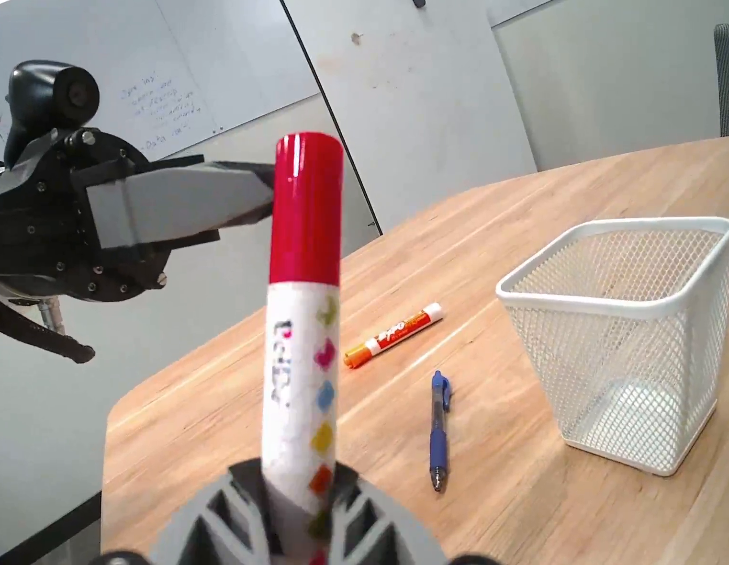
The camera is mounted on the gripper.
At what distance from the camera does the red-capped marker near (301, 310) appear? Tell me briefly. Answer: Its depth is about 10.6 centimetres.
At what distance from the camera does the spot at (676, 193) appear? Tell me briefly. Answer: Its depth is about 60.2 centimetres.
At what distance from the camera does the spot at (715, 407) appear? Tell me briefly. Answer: Its depth is about 26.1 centimetres.
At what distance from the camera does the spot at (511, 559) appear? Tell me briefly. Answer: Its depth is about 21.9 centimetres.
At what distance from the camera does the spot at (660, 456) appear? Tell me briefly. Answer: Its depth is about 22.6 centimetres.
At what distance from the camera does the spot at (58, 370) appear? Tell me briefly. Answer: Its depth is about 167.6 centimetres.
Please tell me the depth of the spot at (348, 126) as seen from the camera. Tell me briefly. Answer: 213.3 centimetres from the camera.
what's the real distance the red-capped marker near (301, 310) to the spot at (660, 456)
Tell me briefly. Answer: Around 21.9 centimetres, point to point.
